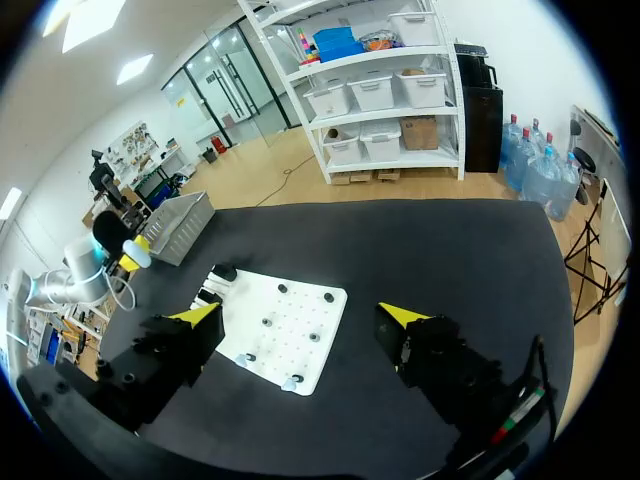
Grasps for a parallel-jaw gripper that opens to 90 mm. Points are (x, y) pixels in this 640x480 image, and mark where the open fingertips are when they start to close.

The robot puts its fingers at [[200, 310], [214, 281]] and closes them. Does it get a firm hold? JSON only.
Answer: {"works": false, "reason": "misses"}

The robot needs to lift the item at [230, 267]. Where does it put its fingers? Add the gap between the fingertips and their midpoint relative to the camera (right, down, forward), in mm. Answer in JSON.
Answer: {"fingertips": [[213, 288], [227, 261]], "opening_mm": 67, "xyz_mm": [-176, 83, 399]}

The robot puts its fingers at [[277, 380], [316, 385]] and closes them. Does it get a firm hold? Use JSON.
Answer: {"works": true}

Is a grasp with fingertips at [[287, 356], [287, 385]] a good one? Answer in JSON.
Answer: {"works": false, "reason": "finger_hits_object"}

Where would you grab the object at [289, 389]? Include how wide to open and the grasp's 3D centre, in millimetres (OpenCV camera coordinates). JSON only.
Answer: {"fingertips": [[284, 380], [309, 385]], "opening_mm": 35, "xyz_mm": [-14, 184, 213]}

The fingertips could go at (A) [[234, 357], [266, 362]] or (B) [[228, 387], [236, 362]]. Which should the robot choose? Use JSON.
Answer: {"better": "A", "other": "misses"}

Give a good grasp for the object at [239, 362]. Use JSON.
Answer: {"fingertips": [[244, 374], [252, 347]]}

